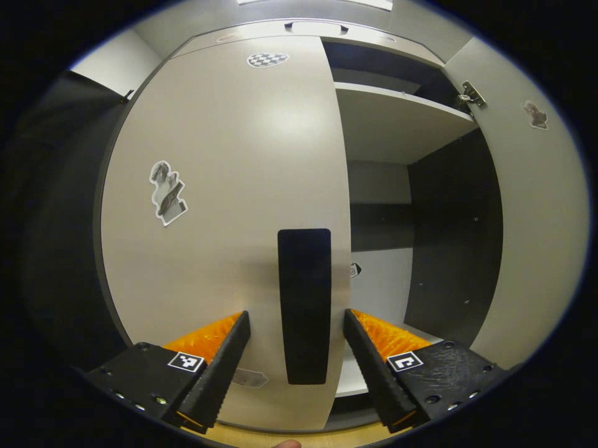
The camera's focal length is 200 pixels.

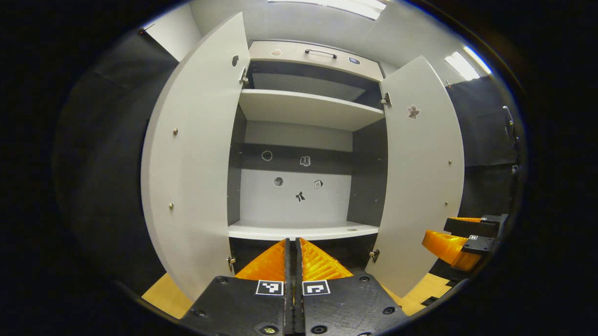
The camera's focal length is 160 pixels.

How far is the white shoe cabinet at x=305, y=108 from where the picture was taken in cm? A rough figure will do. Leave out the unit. 46
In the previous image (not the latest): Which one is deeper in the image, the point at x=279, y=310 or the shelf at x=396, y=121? shelf at x=396, y=121
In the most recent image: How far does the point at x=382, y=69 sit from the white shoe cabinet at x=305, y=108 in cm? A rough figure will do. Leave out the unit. 37
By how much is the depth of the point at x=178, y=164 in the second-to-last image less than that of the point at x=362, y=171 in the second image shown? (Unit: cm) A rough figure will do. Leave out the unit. 46
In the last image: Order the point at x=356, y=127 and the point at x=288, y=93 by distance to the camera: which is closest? point at x=288, y=93
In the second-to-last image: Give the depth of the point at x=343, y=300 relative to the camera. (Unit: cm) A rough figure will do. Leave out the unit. 13
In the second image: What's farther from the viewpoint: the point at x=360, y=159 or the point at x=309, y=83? point at x=360, y=159
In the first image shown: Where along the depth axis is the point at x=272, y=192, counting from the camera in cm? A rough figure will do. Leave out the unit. 13
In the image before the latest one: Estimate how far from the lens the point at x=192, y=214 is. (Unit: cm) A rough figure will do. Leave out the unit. 13
